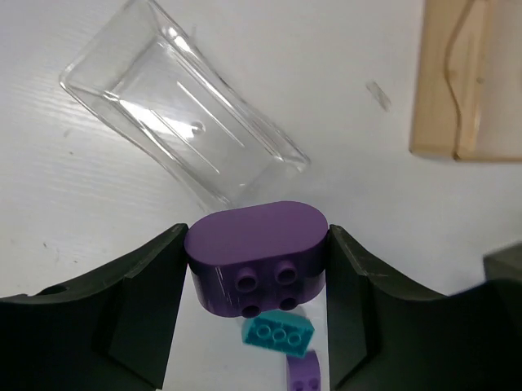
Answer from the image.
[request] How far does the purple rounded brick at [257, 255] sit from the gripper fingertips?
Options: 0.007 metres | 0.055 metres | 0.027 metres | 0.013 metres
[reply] 0.027 metres
